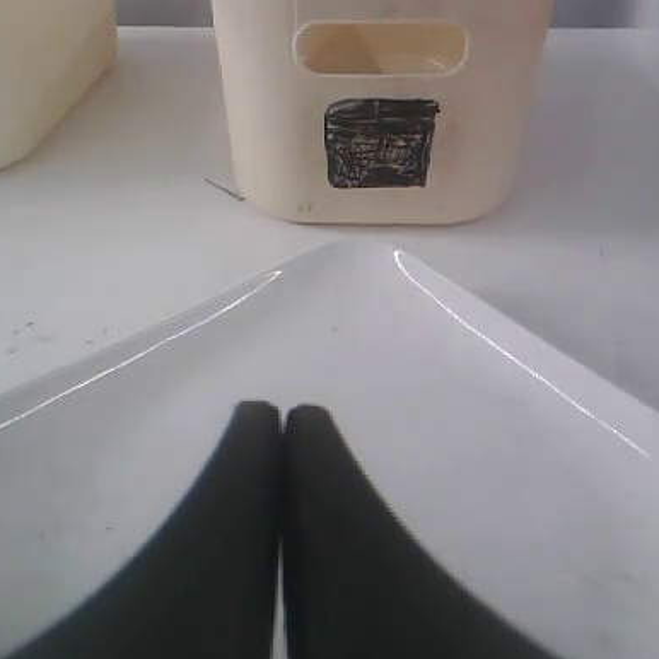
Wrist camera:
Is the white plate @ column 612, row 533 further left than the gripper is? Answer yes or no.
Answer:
No
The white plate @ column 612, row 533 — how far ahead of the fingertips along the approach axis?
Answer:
That'd be 141 millimeters.
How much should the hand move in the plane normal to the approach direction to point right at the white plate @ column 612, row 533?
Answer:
You'd move 119 millimeters right and 132 millimeters down.
